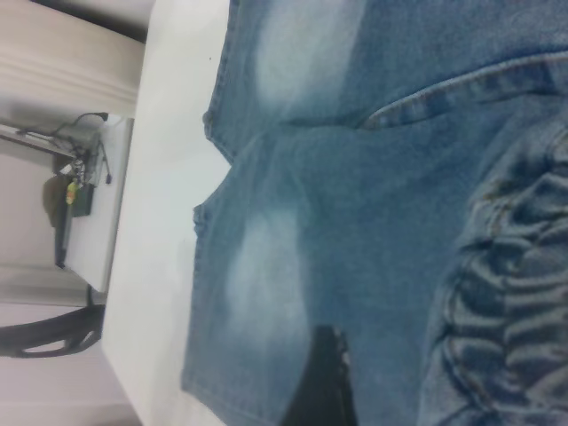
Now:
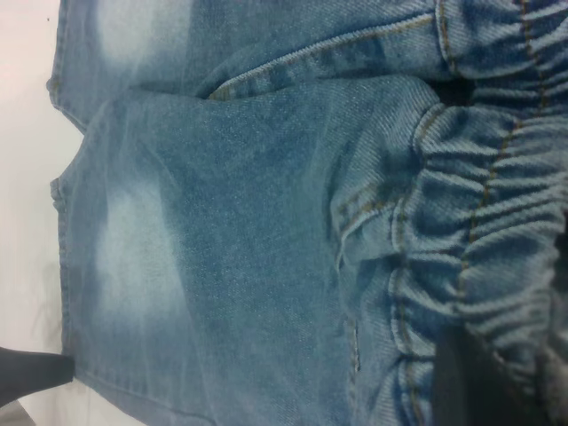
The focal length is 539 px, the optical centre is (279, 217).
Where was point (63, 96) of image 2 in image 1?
[216, 129]
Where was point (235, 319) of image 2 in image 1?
[360, 356]
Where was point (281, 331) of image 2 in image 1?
[409, 375]
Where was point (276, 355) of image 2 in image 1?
[401, 399]
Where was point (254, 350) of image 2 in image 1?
[377, 390]
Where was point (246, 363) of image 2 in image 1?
[367, 403]
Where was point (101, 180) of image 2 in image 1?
[240, 208]
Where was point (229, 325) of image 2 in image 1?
[352, 361]
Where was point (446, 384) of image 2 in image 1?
on the gripper
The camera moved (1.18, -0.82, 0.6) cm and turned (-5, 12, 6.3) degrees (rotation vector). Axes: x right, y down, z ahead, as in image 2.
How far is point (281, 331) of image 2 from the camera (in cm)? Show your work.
Same point in image 1: (409, 375)
Lens distortion: small
With the camera's turn undone = (409, 375) rotated by (5, -12, -6.3) degrees = (305, 313)
Shift in x = 305 - 281 = 24 px
Pixels from centre = 305 - 279 = 26 px
Depth = (focal length * move right - pixels from centre * move ahead) / shift = (539 * 1.18 - 26 * 0.6) / 24 = (636.02 - 15.6) / 24 = 620.42 / 24 = 25.9 cm
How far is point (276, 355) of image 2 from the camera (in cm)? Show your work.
Same point in image 1: (401, 399)
Lens distortion: small
With the camera's turn undone = (401, 399) rotated by (5, -12, -6.3) degrees = (300, 336)
Shift in x = 300 - 276 = 24 px
Pixels from centre = 300 - 279 = 21 px
Depth = (focal length * move right - pixels from centre * move ahead) / shift = (539 * 1.18 - 21 * 0.6) / 24 = (636.02 - 12.6) / 24 = 623.42 / 24 = 26.0 cm
